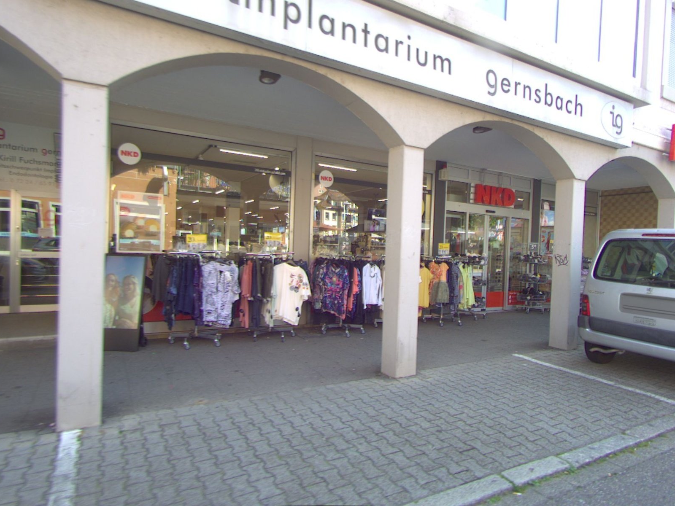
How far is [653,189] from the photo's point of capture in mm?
8204

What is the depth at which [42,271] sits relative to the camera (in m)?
8.84

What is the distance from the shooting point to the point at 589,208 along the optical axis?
12387 mm

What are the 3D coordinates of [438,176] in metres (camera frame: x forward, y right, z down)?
(8.98, 2.15, -1.59)

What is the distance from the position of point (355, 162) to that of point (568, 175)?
12.5 feet

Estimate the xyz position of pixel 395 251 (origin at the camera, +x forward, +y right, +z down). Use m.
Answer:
(4.83, 0.68, -0.01)

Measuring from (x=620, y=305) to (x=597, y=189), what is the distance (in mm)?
8428

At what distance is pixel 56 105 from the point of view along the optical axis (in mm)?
3064

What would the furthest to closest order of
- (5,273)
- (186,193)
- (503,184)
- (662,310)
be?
(186,193) > (503,184) > (5,273) > (662,310)

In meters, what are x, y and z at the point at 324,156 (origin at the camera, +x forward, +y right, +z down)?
(8.04, -0.26, -1.79)

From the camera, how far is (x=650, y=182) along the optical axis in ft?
26.7

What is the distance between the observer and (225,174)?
10.6 meters

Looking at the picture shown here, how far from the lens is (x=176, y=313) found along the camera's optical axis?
6.32 metres

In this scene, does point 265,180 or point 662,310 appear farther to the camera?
point 265,180

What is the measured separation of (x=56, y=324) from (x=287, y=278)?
340 centimetres

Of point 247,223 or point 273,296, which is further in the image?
point 247,223

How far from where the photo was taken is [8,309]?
280 inches

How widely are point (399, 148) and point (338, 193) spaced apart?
7.99 m

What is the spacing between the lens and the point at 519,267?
10875 millimetres

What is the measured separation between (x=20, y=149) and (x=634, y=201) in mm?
14187

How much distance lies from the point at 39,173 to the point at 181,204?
1304 cm

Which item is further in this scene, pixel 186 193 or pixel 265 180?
pixel 186 193

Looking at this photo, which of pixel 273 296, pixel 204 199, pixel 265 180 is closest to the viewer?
pixel 273 296
